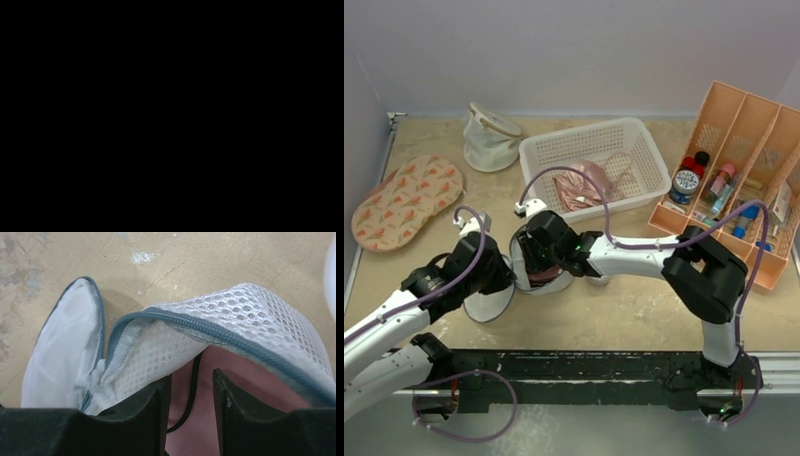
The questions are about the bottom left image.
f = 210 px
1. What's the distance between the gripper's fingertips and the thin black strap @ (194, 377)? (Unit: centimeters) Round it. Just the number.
3
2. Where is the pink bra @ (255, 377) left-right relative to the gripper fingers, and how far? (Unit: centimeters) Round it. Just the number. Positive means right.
5
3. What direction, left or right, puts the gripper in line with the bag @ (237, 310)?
right
